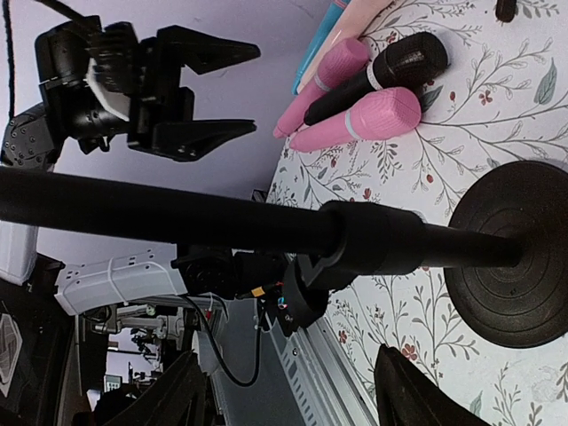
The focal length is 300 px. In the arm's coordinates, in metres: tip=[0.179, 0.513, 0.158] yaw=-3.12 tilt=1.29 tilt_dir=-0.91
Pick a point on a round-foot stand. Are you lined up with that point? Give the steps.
Round-foot stand: at (516, 306)
Where the gripper would land if it went straight down: (487, 333)
Gap right in the image ≈ 0.024 m
Gap up in the image ≈ 0.012 m
Image right, in the arm's axes = (cos(yaw), sin(yaw)) = (cos(-3.12), sin(-3.12)) = (-1.000, -0.022)
Image up, in the arm's axes = (-sin(yaw), cos(yaw)) = (0.022, -1.000)
Move = gap right × image right + gap up × image up = 0.024 × (-1.000, -0.022) + 0.012 × (0.022, -1.000) = (-0.024, -0.013) m
Goal = tip + move = (0.179, 0.513) + (-0.024, -0.013) = (0.155, 0.500) m
Length of the move = √((-0.024)² + (-0.013)²) = 0.027 m
Lined up (within 0.02 m)? 0.027 ≥ 0.02, so no
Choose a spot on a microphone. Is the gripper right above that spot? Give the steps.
Microphone: at (414, 59)
Where the gripper would land if it went straight down: (487, 333)
Gap right in the image ≈ 0.021 m, after correcting for the viewing angle (in raw pixels, the point is left of the landing spot)
Gap up in the image ≈ 0.201 m
Image right, in the arm's axes = (cos(yaw), sin(yaw)) = (cos(-3.12), sin(-3.12)) = (-1.000, -0.022)
Image up, in the arm's axes = (-sin(yaw), cos(yaw)) = (0.022, -1.000)
Move = gap right × image right + gap up × image up = 0.021 × (-1.000, -0.022) + 0.201 × (0.022, -1.000) = (-0.017, -0.201) m
Goal = tip + move = (0.179, 0.513) + (-0.017, -0.201) = (0.162, 0.312) m
Length of the move = √((-0.017)² + (-0.201)²) = 0.202 m
Lined up (within 0.02 m)? 0.202 ≥ 0.02, so no
